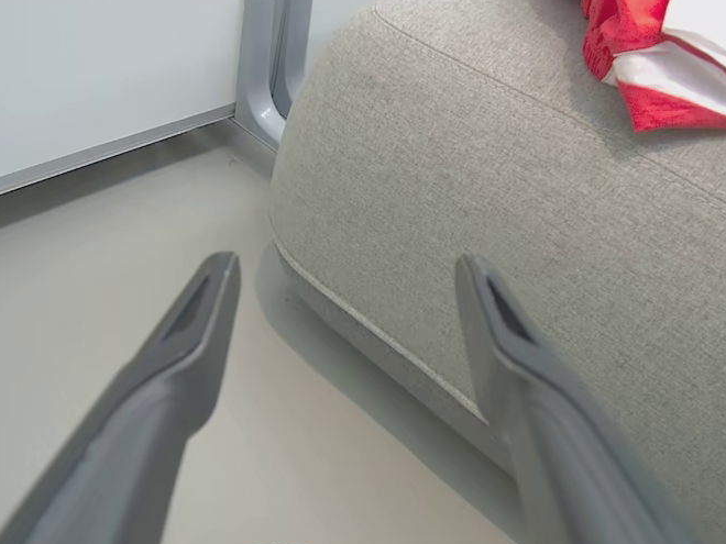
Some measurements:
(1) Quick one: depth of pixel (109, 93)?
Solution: Pixel (109, 93) sits about 51.7 cm away.
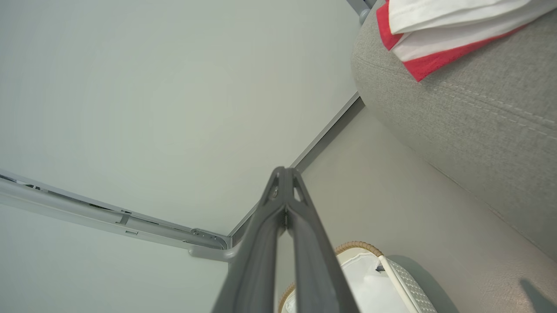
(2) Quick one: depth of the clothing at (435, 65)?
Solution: The clothing at (435, 65) sits about 18.1 cm away.
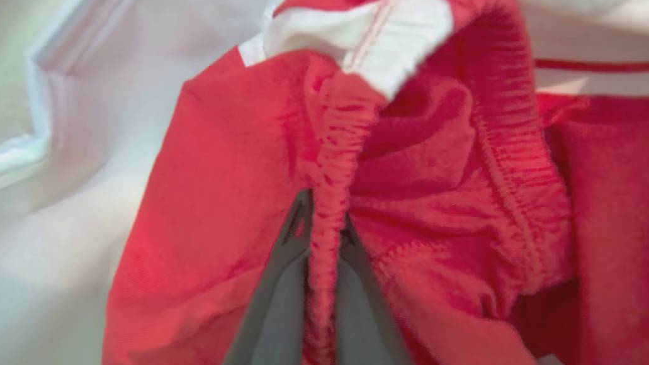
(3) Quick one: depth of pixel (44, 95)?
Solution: Pixel (44, 95) sits about 7.0 cm away.
